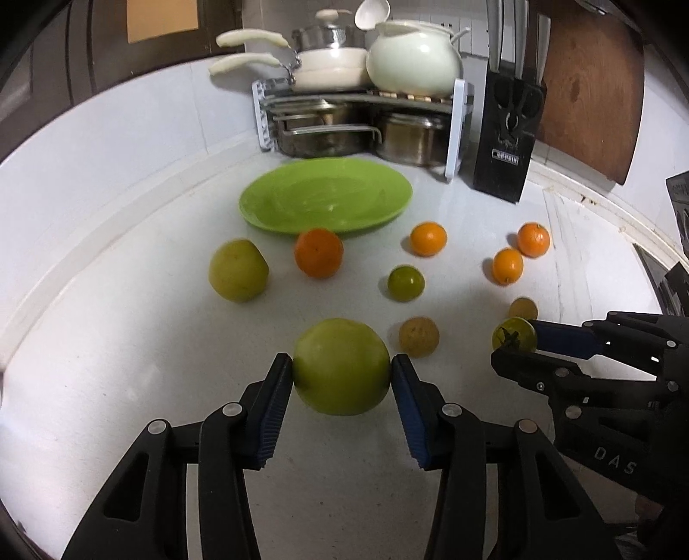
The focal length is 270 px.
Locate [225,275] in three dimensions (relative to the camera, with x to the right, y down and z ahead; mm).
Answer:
(-87, -12, 184)

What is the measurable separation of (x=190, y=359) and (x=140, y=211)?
337mm

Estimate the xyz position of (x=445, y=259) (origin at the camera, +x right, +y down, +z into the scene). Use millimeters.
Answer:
(100, -31, 242)

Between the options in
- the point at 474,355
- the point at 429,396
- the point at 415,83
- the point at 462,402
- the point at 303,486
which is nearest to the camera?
the point at 429,396

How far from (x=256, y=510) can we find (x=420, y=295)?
196mm

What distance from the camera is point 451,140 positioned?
308 mm

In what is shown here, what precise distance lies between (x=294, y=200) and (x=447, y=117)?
29.8 cm

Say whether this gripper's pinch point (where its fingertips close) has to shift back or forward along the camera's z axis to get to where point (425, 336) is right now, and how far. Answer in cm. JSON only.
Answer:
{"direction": "forward", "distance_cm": 3.0}

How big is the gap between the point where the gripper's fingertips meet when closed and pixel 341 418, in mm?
45

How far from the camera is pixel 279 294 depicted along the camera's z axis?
0.218 metres

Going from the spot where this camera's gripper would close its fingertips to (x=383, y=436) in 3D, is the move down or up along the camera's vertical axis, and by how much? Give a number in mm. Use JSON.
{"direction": "down", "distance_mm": 50}

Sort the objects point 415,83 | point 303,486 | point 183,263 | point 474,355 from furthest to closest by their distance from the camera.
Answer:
point 415,83
point 183,263
point 474,355
point 303,486

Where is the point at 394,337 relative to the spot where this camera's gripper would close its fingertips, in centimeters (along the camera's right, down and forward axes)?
(3.8, -0.2, 5.5)

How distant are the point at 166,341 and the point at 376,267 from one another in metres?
0.197

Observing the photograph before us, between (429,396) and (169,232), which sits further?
(169,232)

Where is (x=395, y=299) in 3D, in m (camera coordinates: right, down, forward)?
(0.043, 0.006, 0.211)

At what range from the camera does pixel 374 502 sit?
11.0 centimetres

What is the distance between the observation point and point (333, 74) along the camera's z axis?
343mm

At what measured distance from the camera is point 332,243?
0.213 metres

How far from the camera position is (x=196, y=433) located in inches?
2.68

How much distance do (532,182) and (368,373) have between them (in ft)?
1.829

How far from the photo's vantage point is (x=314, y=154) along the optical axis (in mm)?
446

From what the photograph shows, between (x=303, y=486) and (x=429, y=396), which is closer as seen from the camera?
(x=429, y=396)

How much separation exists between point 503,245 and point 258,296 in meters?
0.265

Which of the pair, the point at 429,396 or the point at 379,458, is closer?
the point at 429,396

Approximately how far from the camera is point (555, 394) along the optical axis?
0.253ft

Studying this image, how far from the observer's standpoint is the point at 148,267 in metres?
0.256
